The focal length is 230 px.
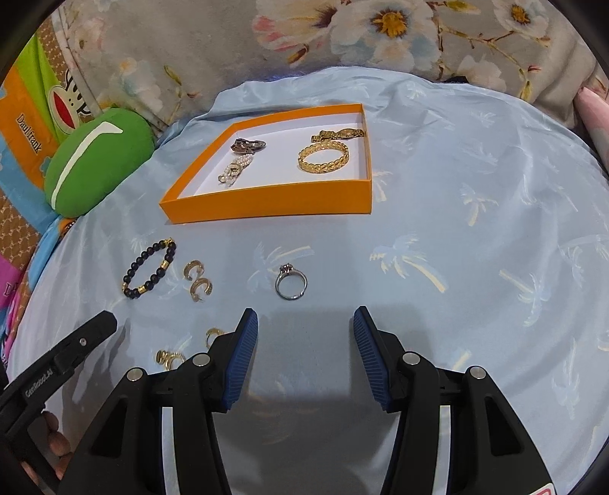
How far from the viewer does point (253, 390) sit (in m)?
0.109

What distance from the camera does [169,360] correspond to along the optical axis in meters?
0.125

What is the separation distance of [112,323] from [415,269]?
0.220m

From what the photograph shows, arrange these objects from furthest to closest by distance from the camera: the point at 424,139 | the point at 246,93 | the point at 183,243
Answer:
1. the point at 246,93
2. the point at 424,139
3. the point at 183,243

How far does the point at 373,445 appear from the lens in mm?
80

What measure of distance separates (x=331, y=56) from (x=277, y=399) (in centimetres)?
52.9

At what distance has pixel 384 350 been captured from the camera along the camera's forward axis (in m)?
0.077

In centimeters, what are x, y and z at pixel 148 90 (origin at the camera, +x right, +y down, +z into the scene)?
(-38.8, -40.7, 37.3)

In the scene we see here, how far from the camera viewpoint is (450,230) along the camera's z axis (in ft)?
0.491

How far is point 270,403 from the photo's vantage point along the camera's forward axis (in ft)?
0.338

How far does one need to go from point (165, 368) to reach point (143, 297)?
75 millimetres

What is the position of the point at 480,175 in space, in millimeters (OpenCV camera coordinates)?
(177, -82, 181)

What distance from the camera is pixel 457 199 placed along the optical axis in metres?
0.168

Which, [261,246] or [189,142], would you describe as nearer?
[261,246]

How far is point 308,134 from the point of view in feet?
0.971

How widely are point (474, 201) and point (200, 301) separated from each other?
0.235 meters

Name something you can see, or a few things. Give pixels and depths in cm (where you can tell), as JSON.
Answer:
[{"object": "blue sheet", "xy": [476, 236], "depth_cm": 14.1}, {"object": "orange tray", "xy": [267, 208], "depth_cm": 18.9}, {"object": "silver ring", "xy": [291, 283]}]

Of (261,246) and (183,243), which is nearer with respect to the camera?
(261,246)
